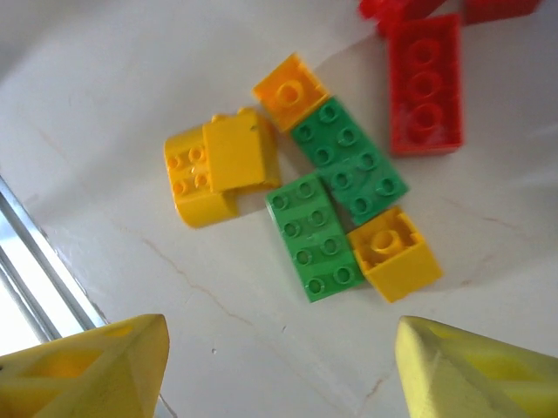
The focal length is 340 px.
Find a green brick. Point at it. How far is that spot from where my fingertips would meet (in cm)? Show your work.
Where the fingertips would meet: at (282, 331), depth ≈ 9.4 cm
Green brick: at (301, 209), depth ≈ 18.3 cm
Ahead = object depth − fingertip depth = 18.3 − 9.4 = 8.9 cm
Right of the fingertips ≈ 1.1 cm
Down from the fingertips ≈ -3.3 cm
Total distance = √(ahead² + right² + down²) = √(8.9² + 1.1² + (-3.3)²) = 9.6 cm
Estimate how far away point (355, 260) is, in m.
0.174
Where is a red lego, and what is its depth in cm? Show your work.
Position in the image: (425, 74)
Opposite edges: (423, 19), (427, 153)
Size in pixels = √((427 − 423)² + (153 − 19)²) = 134 px
Real size ≈ 6.5 cm
Depth = focal length × real size / size in pixels = 340 × 6.5 / 134 = 16.5 cm
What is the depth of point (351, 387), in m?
0.192
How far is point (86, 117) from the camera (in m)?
0.253
